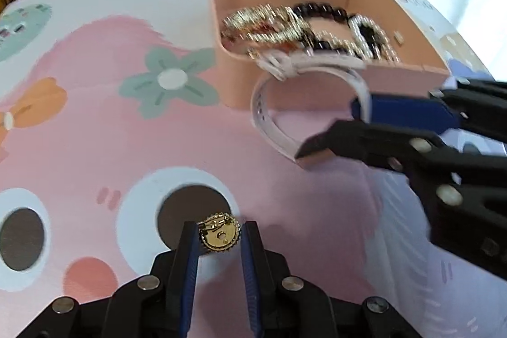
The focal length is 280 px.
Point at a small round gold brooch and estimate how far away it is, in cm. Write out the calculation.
Pixel: (219, 238)
Edge pixels: (216, 213), (223, 251)
Size in pixels = sqrt((223 - 216)^2 + (251 - 213)^2) = 39 px
Physical size: about 1.9 cm
Distance = focal length * physical size / size in pixels = 280 * 1.9 / 39 = 13.6 cm
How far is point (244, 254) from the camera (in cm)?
10.4
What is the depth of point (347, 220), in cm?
14.8
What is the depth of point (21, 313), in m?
0.118
